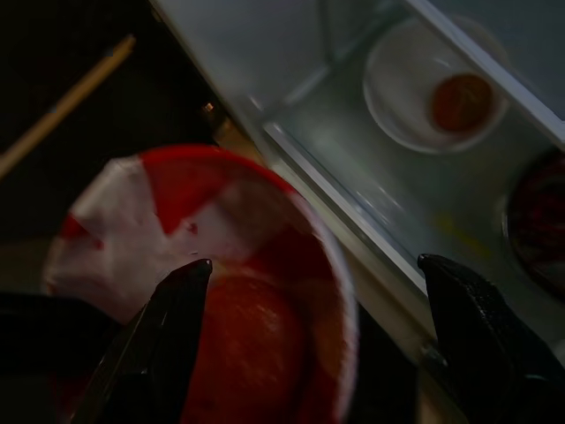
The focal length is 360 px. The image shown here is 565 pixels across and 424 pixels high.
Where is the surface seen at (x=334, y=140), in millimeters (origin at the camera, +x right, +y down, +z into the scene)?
(58, -75, 403)

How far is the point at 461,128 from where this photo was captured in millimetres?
356

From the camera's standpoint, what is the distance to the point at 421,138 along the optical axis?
36.8 centimetres

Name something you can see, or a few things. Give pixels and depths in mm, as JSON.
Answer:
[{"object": "white plate", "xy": [397, 89], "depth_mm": 378}]

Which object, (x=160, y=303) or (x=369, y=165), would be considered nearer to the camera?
(x=160, y=303)

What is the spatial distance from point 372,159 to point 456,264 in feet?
1.033

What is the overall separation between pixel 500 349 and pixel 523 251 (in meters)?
0.333

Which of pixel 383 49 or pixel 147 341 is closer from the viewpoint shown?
pixel 147 341

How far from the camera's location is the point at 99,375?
0.220 feet

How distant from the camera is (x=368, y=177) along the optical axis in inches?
15.67

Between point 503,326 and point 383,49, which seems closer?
point 503,326

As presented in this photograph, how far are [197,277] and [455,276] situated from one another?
0.069 meters

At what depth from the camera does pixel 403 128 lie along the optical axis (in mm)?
371

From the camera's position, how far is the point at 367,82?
1.231 ft

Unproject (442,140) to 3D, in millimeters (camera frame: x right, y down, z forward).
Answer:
(164, -68, 361)

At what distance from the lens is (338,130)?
40.3cm

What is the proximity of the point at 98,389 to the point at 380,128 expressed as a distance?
1.258 ft

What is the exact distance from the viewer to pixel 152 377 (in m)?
0.069
